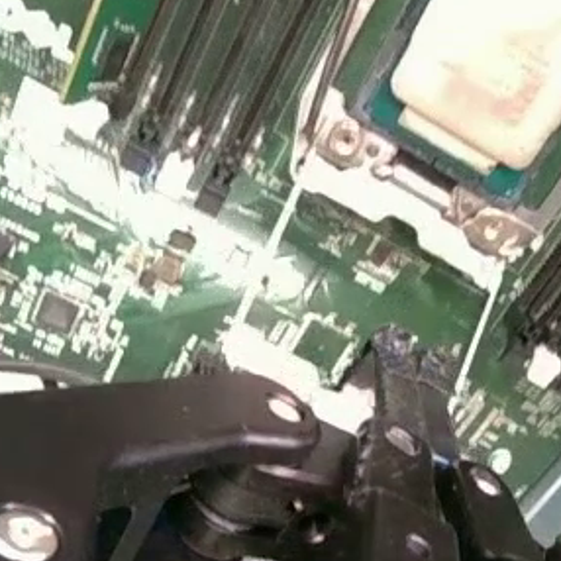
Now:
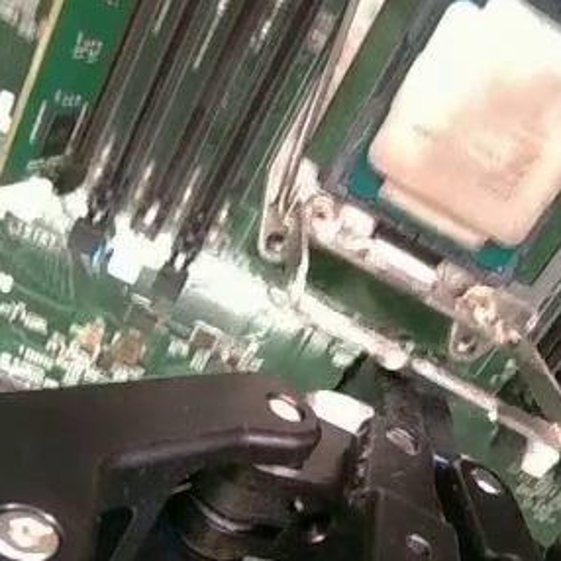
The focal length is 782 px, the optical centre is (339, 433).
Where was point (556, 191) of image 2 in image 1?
[560, 118]
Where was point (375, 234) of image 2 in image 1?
[395, 159]
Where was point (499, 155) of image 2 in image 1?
[508, 84]
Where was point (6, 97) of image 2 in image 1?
[65, 29]
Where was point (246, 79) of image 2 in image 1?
[281, 13]
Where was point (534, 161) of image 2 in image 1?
[540, 90]
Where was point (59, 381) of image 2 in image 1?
[106, 298]
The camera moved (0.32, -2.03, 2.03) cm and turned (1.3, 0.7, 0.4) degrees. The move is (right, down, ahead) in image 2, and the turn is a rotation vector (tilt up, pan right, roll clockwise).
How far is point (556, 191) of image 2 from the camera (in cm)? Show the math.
Same point in image 1: (560, 118)
Lens distortion: small
Without the rotation = (560, 118) rotated by (-1.3, -0.7, -0.4) degrees = (546, 138)
Shift in y = 138 - 191 = -53 px
Pixels from centre = 138 - 433 = -295 px
Depth = (focal length * move down - pixels from centre * move ahead) / shift = (782 * (-2.03) - (-295) * 2.03) / (-53) = (-1587.46 - (-598.85)) / (-53) = -988.61 / (-53) = 18.7 cm
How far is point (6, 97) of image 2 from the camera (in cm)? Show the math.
Same point in image 1: (65, 29)
Lens distortion: too large to triangulate
Depth by eye ~ 17.1 cm
